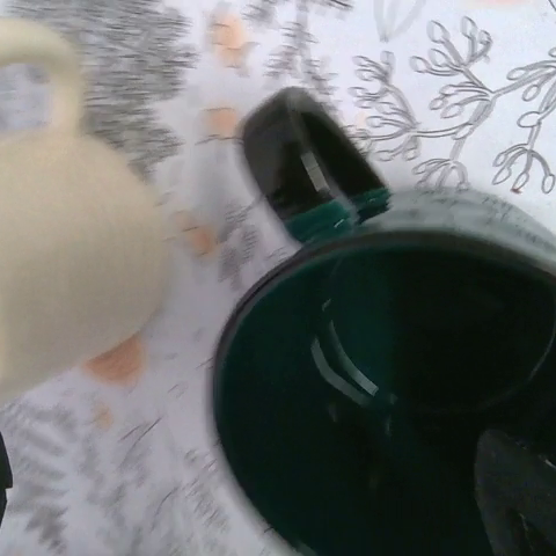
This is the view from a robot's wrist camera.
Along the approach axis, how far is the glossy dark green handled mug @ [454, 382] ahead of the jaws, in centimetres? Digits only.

6.3

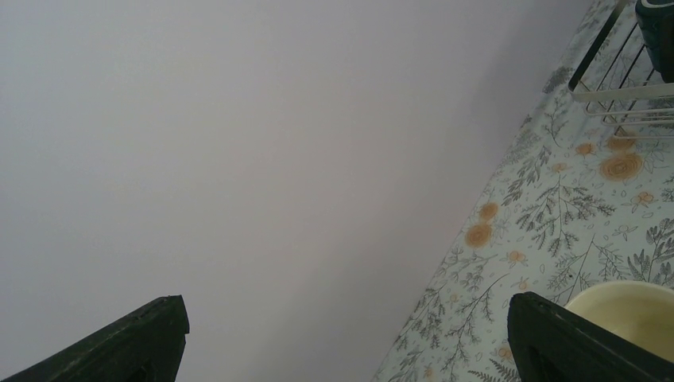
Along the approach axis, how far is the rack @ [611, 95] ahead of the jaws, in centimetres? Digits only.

30.2

